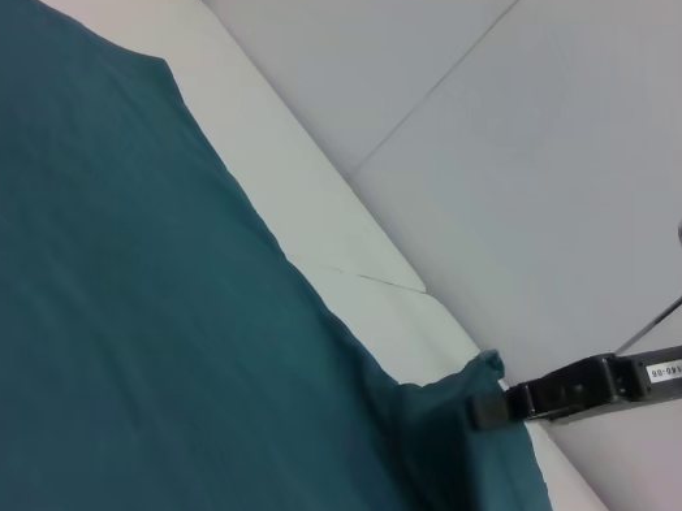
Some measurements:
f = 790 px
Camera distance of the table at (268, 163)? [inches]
31.4 in.
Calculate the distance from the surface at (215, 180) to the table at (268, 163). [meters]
0.165 m.
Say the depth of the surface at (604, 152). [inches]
31.9 in.
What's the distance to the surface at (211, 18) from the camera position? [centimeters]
106.8 cm.
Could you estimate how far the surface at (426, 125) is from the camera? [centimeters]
92.4 cm.
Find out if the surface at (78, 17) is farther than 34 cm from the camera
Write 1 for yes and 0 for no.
1
